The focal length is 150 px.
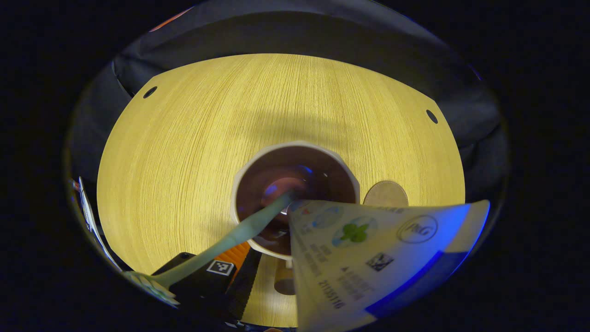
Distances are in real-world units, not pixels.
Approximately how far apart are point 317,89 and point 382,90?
239 millimetres

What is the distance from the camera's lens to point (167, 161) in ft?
0.721

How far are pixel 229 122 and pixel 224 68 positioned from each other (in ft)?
0.868

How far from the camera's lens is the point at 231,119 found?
25.8 cm

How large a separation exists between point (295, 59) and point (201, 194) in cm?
47.7

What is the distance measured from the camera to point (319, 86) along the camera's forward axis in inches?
12.18

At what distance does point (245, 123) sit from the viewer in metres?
0.258

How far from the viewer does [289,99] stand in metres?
0.285

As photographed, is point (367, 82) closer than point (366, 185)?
No

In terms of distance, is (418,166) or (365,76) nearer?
(418,166)

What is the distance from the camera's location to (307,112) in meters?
0.280

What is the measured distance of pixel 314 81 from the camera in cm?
31.3

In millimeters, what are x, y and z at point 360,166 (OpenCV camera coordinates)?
(126, -7, 256)

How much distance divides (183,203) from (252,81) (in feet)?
1.127

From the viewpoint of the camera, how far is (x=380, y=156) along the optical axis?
26.6 centimetres

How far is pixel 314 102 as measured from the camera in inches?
11.43

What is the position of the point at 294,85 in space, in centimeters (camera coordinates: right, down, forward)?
(0.3, -22.8, 30.1)

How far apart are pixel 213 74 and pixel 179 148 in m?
0.277

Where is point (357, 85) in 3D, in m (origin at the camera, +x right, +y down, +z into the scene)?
(0.185, -0.274, 0.329)

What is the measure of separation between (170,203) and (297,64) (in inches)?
19.82

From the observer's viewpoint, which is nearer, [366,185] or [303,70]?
[366,185]
